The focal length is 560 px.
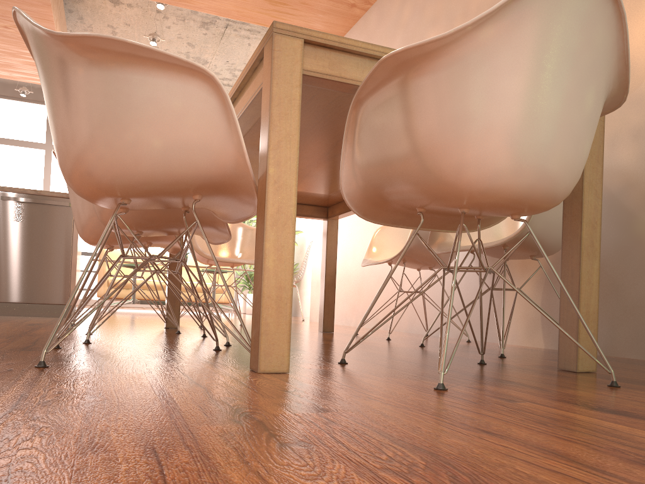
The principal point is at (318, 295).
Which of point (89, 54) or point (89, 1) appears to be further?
point (89, 1)

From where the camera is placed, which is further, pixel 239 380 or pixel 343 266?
pixel 343 266

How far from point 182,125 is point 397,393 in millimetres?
793

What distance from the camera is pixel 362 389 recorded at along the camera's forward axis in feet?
3.57

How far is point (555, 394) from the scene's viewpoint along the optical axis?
1128 millimetres

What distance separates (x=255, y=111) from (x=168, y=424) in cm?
113

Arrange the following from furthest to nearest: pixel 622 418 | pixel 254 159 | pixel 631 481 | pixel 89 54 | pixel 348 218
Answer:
pixel 348 218, pixel 254 159, pixel 89 54, pixel 622 418, pixel 631 481

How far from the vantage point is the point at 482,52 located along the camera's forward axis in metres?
1.16

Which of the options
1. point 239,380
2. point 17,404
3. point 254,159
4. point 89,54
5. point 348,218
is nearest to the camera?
point 17,404

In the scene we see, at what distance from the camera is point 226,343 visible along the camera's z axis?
205cm

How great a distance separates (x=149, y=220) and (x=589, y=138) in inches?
56.7

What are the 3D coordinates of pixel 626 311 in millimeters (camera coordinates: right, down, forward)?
(1299, 63, 2345)

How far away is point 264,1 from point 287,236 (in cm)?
432

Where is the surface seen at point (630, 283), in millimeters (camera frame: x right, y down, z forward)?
(1311, -51, 2333)

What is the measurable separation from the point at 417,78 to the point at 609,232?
162 centimetres

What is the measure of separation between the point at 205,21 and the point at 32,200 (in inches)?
142

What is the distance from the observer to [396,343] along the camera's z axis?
2623 millimetres

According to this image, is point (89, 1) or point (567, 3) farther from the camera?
point (89, 1)

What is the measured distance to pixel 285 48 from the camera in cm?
129

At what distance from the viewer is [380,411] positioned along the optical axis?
0.86 metres

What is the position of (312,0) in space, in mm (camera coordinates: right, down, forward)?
(-53, -2545, 4787)

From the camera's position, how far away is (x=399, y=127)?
131cm

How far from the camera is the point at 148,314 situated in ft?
19.7
